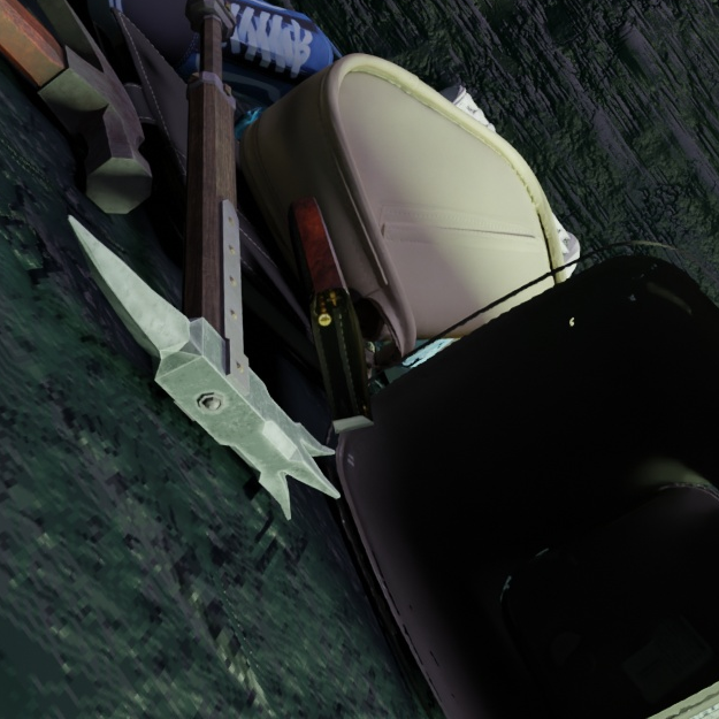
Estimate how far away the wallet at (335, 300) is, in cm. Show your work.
Opposite edges: (305, 199), (360, 426)
Real size ≈ 11.0 cm
Size in the image = √((360 - 305)² + (426 - 199)²) = 234 px
Focal length ≈ 1060 px
Depth = focal length × real size / size in the image = 1060 × 11.0 / 234 = 49.8 cm
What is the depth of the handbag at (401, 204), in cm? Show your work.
Opposite edges: (321, 71), (473, 313)
Real size ≈ 18.2 cm
Size in the image = √((473 - 321)² + (313 - 71)²) = 286 px
Depth = focal length × real size / size in the image = 1060 × 18.2 / 286 = 67.5 cm
